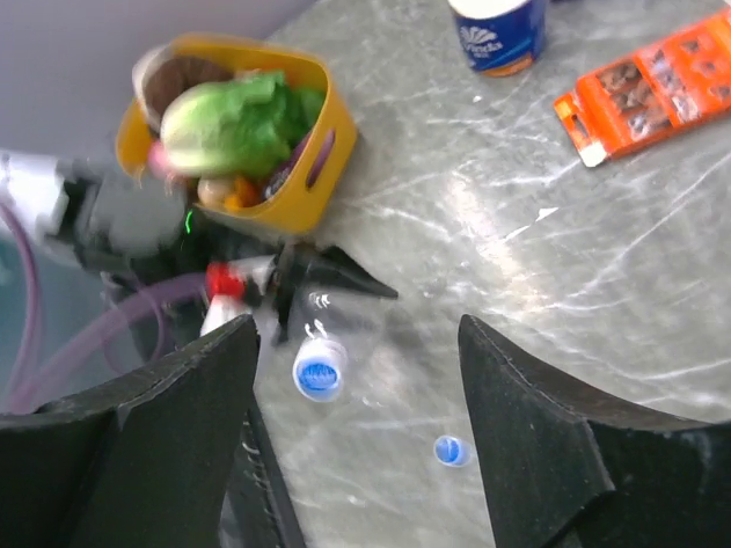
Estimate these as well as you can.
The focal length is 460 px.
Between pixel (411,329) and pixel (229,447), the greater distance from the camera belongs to pixel (411,329).
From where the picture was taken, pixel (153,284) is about 34.1 centimetres away.
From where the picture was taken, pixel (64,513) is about 6.2 centimetres away.
